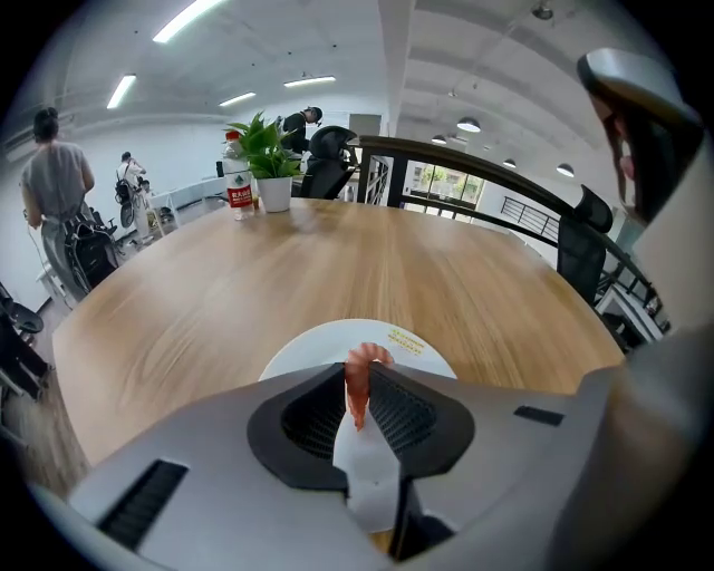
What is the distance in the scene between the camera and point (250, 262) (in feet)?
0.798

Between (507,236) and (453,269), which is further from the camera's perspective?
(507,236)

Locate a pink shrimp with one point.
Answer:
(357, 386)

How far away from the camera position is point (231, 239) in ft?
0.996

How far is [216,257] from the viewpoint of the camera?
0.248 metres

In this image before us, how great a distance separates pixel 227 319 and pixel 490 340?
30.0 cm

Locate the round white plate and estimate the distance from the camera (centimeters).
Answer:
(413,346), 14.3 centimeters

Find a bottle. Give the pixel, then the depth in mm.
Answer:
(234, 180), 316 mm

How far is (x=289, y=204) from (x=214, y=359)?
19.12 inches

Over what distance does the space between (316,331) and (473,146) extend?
8284 millimetres

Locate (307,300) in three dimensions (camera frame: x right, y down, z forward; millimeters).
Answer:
(-58, 21, 192)

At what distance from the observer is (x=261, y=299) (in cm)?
18.5

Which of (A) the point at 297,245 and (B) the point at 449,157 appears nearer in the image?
(A) the point at 297,245

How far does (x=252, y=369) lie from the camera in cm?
12.1

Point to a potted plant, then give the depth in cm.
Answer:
(266, 167), 35.6 cm

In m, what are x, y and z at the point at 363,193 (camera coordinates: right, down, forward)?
(0.030, -0.403, 0.708)

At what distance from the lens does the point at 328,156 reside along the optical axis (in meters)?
0.698

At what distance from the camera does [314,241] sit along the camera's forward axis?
315 millimetres

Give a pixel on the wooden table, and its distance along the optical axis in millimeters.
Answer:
(447,255), 321 millimeters

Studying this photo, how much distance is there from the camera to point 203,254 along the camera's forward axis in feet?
0.824

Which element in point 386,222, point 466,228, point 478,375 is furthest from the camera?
point 466,228

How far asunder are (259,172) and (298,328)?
1.434ft
